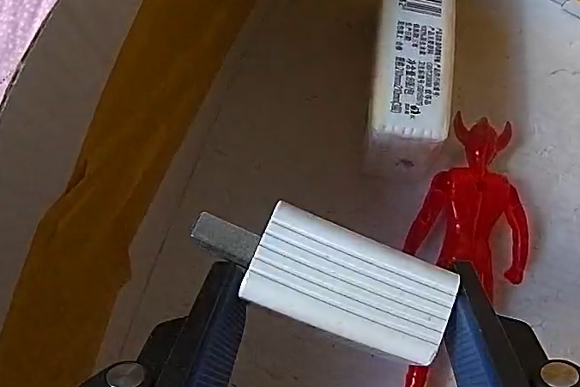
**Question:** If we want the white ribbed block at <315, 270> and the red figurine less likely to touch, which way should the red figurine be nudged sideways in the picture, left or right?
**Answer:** Right

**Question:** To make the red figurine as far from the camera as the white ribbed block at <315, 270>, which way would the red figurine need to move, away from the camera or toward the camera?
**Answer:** Toward the camera

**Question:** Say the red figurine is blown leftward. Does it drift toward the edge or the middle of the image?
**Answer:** The middle

